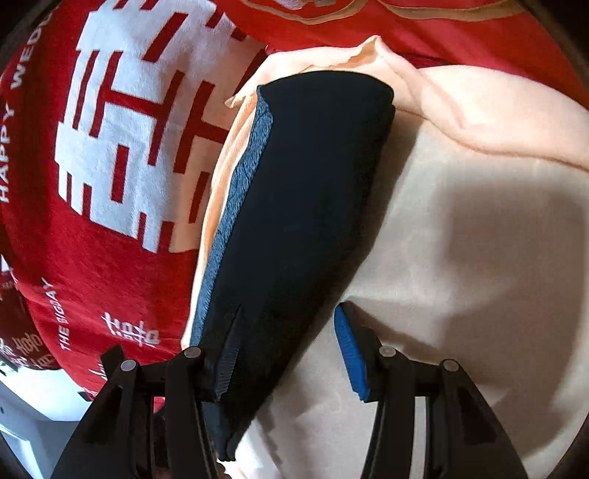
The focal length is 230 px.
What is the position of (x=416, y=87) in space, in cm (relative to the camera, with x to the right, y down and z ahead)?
(6.3, -8.0, 7.6)

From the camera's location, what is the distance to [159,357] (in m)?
0.479

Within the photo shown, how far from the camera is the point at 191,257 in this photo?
33.3cm

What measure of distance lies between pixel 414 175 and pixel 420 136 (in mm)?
22

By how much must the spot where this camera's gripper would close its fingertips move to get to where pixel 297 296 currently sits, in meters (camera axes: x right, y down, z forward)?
(0.004, -0.009, 0.005)

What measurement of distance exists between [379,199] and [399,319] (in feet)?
0.202

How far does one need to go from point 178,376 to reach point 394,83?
0.171 m

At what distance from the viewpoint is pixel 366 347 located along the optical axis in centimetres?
7.7

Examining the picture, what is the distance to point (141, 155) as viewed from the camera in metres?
0.207

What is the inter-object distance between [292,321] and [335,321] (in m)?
0.035

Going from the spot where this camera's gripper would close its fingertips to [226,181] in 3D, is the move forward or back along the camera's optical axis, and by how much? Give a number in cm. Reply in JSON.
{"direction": "forward", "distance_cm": 13.3}

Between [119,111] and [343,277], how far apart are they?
0.290 metres

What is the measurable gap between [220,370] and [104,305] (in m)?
0.416

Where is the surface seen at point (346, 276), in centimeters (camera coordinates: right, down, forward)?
(3.2, 1.5, 12.3)

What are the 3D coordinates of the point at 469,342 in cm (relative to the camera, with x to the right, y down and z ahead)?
(7.7, 3.9, 6.7)

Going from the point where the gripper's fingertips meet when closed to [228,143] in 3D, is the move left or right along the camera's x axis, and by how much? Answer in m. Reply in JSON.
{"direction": "left", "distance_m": 0.075}

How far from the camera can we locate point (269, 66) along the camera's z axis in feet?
0.608

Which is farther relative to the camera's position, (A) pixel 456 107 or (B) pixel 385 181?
(B) pixel 385 181

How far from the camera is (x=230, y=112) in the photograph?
9.35 inches

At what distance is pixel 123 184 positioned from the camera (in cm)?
22.0

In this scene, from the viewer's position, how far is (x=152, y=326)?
14.87 inches

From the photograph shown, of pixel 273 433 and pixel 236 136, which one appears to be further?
pixel 236 136

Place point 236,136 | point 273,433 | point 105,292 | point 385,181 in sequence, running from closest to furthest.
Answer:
point 385,181 < point 273,433 < point 236,136 < point 105,292

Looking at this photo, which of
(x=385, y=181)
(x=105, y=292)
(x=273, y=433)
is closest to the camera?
(x=385, y=181)

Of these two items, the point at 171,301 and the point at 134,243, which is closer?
the point at 134,243

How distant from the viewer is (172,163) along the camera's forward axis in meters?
0.232

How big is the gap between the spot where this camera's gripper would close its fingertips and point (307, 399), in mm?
78
